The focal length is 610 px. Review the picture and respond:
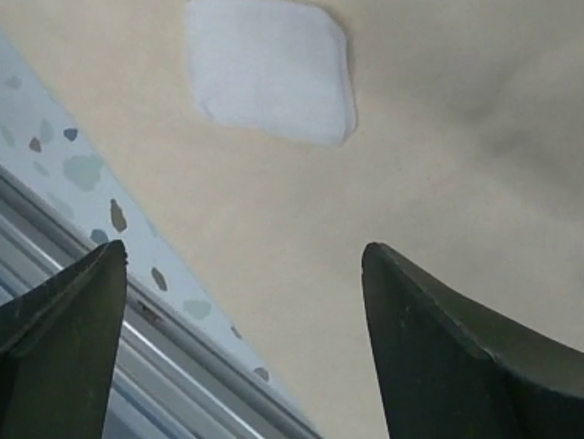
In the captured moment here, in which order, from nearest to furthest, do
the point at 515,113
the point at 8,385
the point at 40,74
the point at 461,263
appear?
the point at 8,385, the point at 515,113, the point at 461,263, the point at 40,74

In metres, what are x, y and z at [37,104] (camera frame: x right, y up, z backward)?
(-0.130, 0.059, -0.300)

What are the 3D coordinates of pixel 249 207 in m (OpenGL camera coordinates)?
(-0.018, 0.005, -0.251)

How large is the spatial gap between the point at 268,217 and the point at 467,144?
0.089m

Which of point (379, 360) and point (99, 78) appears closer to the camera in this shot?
point (379, 360)

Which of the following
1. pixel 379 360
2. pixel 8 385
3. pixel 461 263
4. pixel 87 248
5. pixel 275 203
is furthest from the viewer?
pixel 87 248

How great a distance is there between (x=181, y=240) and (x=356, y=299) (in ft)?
0.292

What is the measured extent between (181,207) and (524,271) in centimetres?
14.5

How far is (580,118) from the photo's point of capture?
0.556 ft

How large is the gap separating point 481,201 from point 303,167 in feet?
0.212

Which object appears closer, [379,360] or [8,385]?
[8,385]

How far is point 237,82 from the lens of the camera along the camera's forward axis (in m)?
0.224

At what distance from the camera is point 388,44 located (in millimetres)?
187

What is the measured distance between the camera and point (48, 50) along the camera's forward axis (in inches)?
10.65

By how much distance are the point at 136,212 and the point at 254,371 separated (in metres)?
0.098

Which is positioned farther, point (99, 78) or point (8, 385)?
point (99, 78)

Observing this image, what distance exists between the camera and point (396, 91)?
7.62 inches

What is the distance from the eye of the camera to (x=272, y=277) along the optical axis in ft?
0.863

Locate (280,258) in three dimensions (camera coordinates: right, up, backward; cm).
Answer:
(-0.5, -1.6, -25.5)

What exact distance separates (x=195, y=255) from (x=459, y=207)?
13.0 centimetres

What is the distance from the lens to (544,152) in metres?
0.179

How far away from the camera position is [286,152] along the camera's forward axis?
0.228 meters

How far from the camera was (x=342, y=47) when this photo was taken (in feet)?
0.642
